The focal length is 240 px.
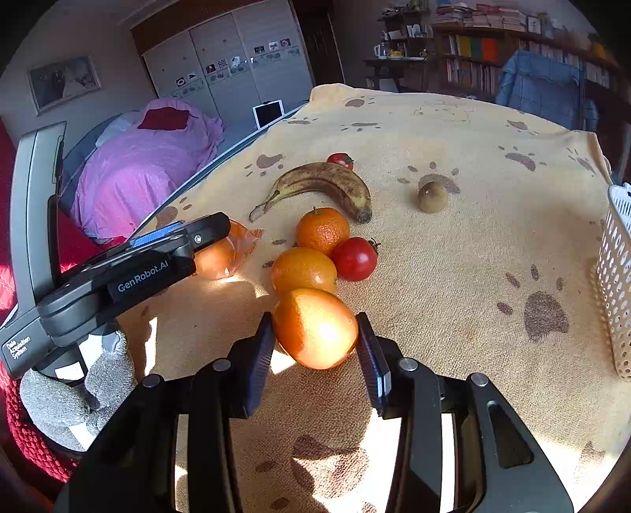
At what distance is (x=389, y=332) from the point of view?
5.46 inches

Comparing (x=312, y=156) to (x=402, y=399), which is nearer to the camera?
(x=402, y=399)

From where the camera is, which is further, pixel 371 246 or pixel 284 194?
pixel 284 194

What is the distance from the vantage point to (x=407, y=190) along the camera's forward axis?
0.22 m

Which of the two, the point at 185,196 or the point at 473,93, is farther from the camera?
the point at 473,93

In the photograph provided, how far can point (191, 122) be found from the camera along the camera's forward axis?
163.7 centimetres

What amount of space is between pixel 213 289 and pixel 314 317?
0.13 meters

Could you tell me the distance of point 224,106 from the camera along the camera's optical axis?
3.02 m

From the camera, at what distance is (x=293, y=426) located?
0.366 feet

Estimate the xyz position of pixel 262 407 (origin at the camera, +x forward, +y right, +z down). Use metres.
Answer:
(0.122, -0.029, 0.088)

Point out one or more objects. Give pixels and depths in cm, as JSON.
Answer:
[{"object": "kiwi", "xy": [433, 196], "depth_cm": 17.7}, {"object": "large orange", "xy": [314, 328], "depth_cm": 9.9}, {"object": "mandarin", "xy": [322, 230], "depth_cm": 16.9}, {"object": "spotted banana", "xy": [320, 182], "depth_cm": 23.1}, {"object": "red tomato", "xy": [355, 259], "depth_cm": 15.4}, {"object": "small tomato", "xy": [340, 160], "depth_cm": 24.2}]

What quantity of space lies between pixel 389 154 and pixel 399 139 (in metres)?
0.04

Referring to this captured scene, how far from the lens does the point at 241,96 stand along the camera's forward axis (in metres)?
2.97

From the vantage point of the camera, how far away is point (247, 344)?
90 mm

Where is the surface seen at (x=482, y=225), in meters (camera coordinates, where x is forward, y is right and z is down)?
(0.168, 0.145, -0.029)

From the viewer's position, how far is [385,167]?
0.819ft

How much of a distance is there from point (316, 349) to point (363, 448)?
0.06 metres

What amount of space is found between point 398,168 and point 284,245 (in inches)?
5.99
